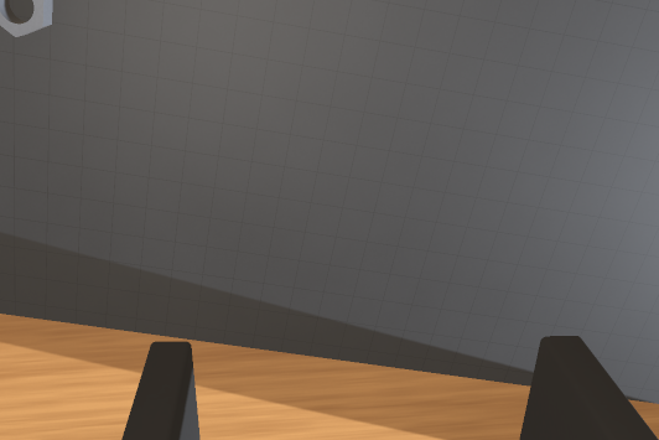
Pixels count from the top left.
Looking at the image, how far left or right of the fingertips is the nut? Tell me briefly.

Best guess: 9.7cm to the left.

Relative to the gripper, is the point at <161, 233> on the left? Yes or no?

yes

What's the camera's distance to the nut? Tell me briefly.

Approximately 18.5cm.

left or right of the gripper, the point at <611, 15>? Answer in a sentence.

Pretty sure it's right.

